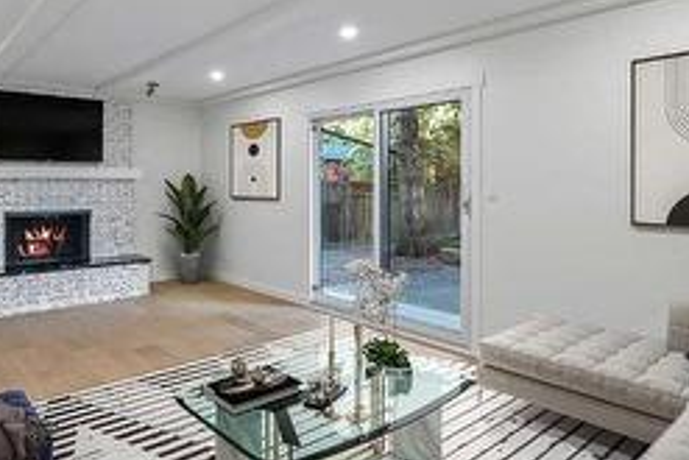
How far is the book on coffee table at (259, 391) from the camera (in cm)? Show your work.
Opposite edges: (207, 386), (301, 383)
Real size ~ 40.9 cm
Size in the image = sqrt((301 - 207)**2 + (386 - 383)**2) = 94 px
Focal length ~ 530 px
Depth = focal length * real size / size in the image = 530 * 40.9 / 94 = 230.6 cm
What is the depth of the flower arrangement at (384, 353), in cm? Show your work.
Opposite edges: (363, 352), (410, 355)
Real size ~ 21.6 cm
Size in the image = sqrt((410 - 363)**2 + (355 - 352)**2) = 47 px
Depth = focal length * real size / size in the image = 530 * 21.6 / 47 = 243.6 cm
